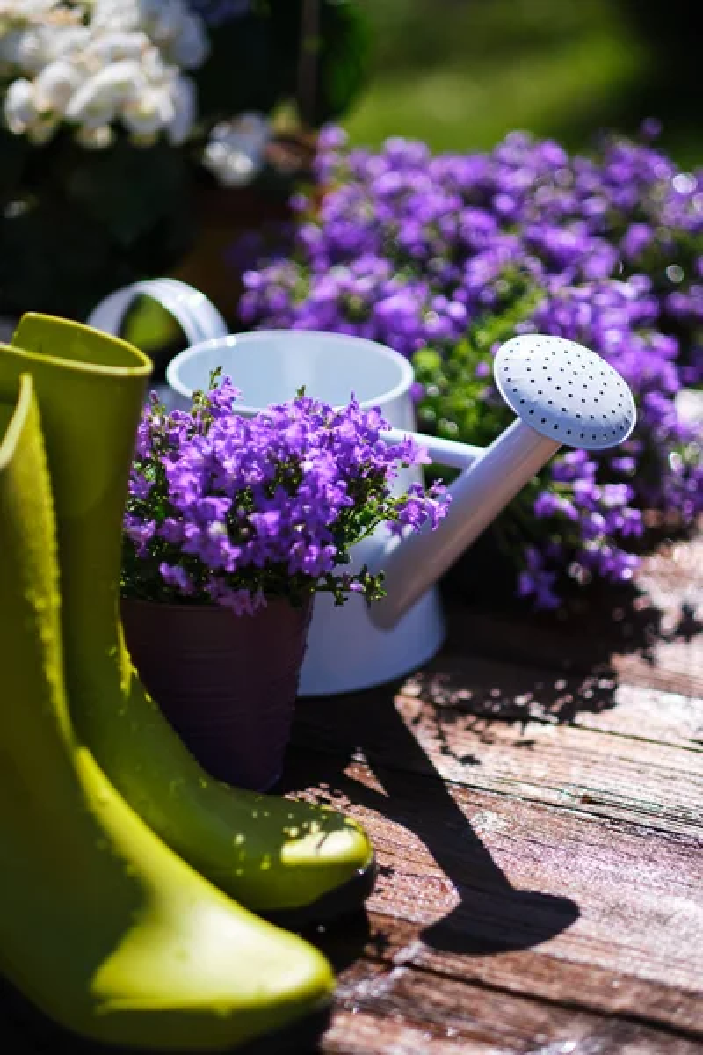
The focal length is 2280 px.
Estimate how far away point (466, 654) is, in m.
1.446
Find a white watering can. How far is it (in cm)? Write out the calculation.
Position in the image: (384, 380)
Endpoints: (94, 312), (500, 507)
Size in pixels = √((500 − 94)² + (507 − 312)²) = 450 px
Actual size ≈ 26.8 cm
Distance from the camera = focal length × actual size ÷ size in pixels = 2280 × 26.8 ÷ 450 = 135.8 cm
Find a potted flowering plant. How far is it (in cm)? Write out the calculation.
Position in the image: (252, 558)
Endpoints: (188, 744), (304, 396)
Size in pixels = √((304 − 188)² + (744 − 396)²) = 367 px
Actual size ≈ 19.4 cm
Distance from the camera = focal length × actual size ÷ size in pixels = 2280 × 19.4 ÷ 367 = 120.5 cm
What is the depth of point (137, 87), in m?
1.665
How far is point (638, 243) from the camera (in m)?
1.740
